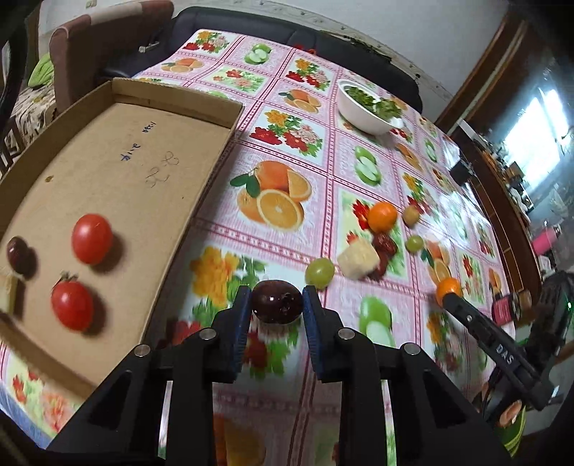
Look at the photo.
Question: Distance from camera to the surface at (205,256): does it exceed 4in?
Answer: yes

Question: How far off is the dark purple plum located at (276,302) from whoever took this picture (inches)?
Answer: 5in

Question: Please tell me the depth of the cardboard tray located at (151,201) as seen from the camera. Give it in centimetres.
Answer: 16cm

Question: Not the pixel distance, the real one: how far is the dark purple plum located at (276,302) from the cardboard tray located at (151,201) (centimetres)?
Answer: 13cm

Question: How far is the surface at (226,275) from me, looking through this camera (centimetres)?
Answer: 16cm

